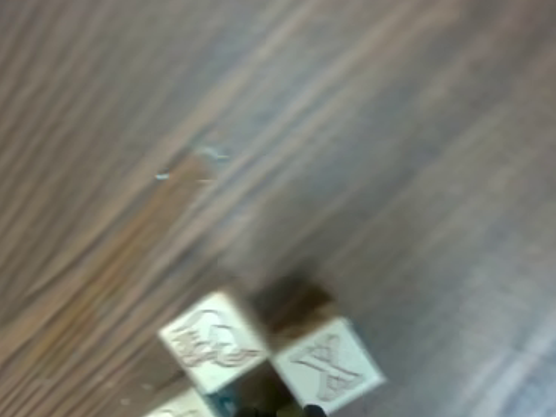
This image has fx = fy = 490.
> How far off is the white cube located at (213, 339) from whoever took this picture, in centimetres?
18.1 cm
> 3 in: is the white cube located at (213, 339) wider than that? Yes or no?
No
